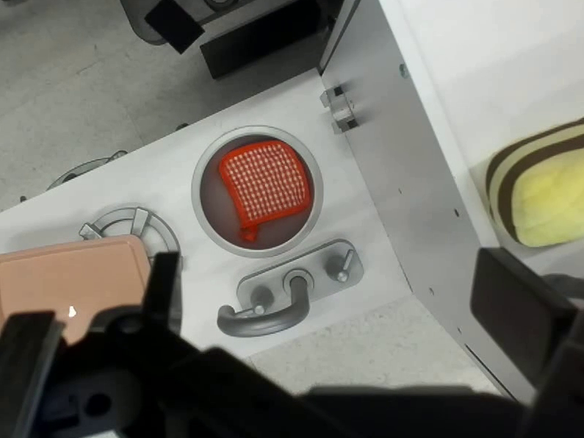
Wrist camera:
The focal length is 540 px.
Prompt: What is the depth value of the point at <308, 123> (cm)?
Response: 65.5 centimetres

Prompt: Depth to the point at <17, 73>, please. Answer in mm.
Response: 1057 millimetres

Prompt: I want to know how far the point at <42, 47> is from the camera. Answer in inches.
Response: 41.3 inches

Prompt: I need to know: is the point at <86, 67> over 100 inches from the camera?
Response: No

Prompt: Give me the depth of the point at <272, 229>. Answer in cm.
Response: 70.4 centimetres

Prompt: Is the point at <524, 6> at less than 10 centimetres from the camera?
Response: No

